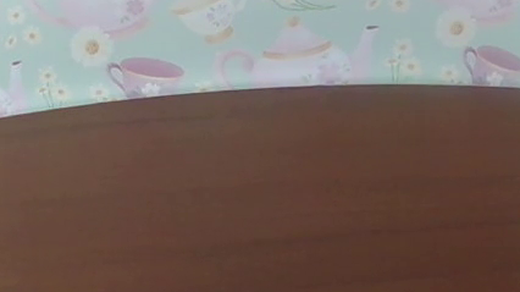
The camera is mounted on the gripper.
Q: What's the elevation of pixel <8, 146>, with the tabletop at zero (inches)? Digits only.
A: 0.0
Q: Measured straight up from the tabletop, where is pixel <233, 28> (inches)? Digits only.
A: 1.5
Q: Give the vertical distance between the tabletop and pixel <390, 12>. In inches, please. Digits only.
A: 1.9
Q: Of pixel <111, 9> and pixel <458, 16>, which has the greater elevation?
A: pixel <111, 9>
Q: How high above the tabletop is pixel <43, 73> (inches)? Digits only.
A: 0.7
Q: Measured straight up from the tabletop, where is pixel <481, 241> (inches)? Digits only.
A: 0.0
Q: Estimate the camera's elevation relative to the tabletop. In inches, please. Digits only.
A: 7.6
